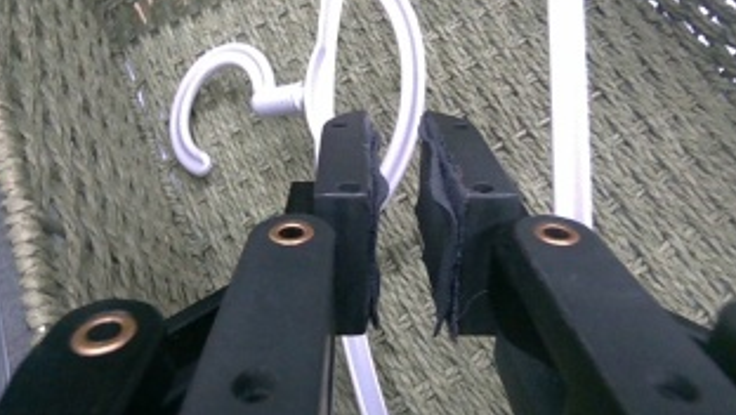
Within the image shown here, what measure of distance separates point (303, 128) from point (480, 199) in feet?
0.57

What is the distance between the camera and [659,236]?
21.3 cm

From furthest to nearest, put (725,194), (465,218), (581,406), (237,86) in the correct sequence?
(237,86), (725,194), (465,218), (581,406)

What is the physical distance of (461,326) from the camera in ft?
0.30

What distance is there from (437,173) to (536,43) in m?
0.18

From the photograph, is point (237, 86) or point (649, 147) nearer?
point (649, 147)

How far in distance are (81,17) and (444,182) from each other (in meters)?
0.23

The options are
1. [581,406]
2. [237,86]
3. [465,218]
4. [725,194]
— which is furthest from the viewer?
[237,86]

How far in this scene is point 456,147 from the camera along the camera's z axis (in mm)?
99

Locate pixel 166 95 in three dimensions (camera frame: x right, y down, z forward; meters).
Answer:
(-0.105, -0.058, 0.261)

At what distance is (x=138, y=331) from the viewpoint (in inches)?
2.48

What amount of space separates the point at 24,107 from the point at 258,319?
13.0cm

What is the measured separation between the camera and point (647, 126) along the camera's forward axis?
0.754 ft

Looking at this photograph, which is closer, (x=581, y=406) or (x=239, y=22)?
(x=581, y=406)

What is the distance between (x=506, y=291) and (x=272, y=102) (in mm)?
189

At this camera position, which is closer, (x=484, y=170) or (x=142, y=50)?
(x=484, y=170)

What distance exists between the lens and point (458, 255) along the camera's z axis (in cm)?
8.8

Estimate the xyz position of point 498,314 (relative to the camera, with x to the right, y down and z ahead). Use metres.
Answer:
(0.022, 0.018, 0.087)

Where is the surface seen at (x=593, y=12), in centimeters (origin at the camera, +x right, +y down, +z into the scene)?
(11.3, -9.8, 25.3)

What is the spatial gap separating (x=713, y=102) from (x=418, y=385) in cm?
18.2

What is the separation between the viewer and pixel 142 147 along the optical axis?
236mm

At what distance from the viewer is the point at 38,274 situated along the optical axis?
119 millimetres

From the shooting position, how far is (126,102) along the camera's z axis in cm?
24.5
